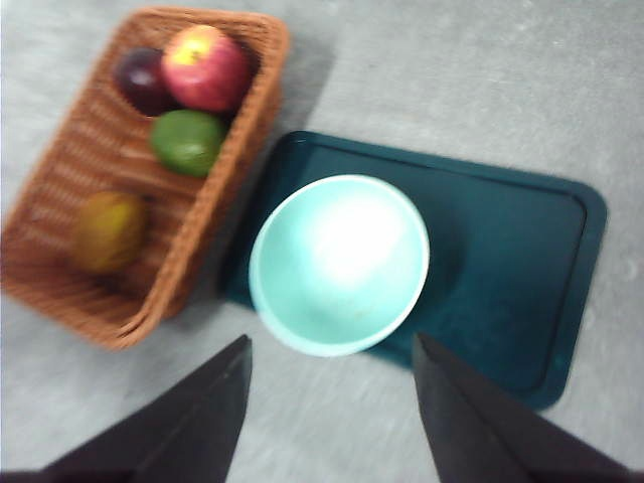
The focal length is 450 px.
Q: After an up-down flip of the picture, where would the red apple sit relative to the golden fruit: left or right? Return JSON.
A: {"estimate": "right"}
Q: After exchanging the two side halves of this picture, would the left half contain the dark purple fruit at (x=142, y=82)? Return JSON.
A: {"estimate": "no"}
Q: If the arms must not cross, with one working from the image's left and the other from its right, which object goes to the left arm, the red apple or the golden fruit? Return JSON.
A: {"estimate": "the golden fruit"}
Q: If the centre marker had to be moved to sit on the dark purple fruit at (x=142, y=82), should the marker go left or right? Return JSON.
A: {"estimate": "left"}
